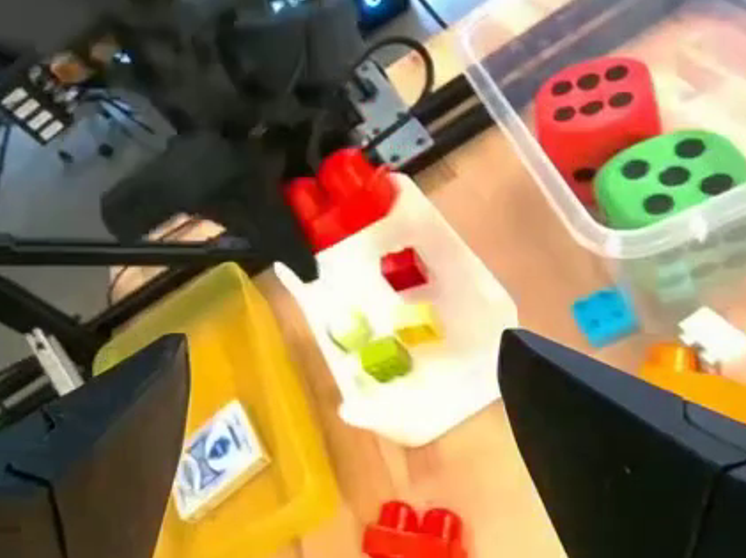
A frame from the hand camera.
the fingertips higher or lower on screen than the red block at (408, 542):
higher
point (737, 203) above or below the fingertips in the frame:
above
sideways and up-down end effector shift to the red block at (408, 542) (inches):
right: 2.3; down: 9.7
